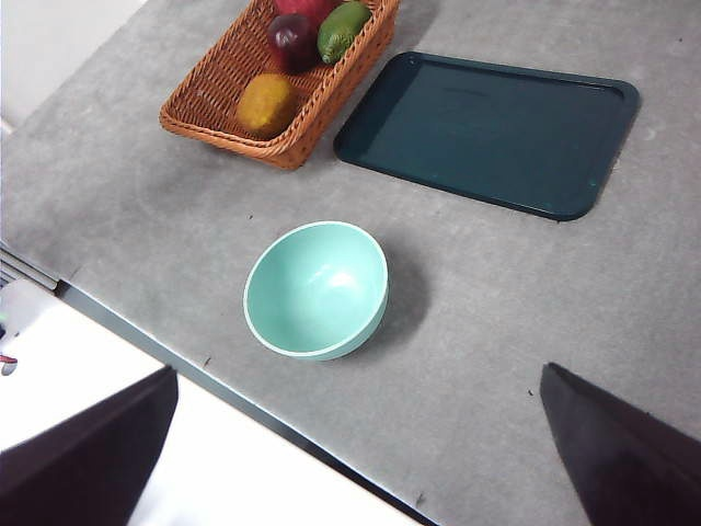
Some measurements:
What is the real-world size of the flat dark green rectangular plate at its longest?

Looks like 27.1 cm.

How far is the green fruit at 342,29 from me, looking through this camera?

The camera is 54.3 cm from the green fruit at 342,29.

Who's closer to the camera, the empty mint-green bowl or the orange-brown fruit?

The empty mint-green bowl is closer.

quick check: the dark red-purple fruit at 292,36 or the flat dark green rectangular plate closer to cam?

Pretty sure it's the flat dark green rectangular plate.

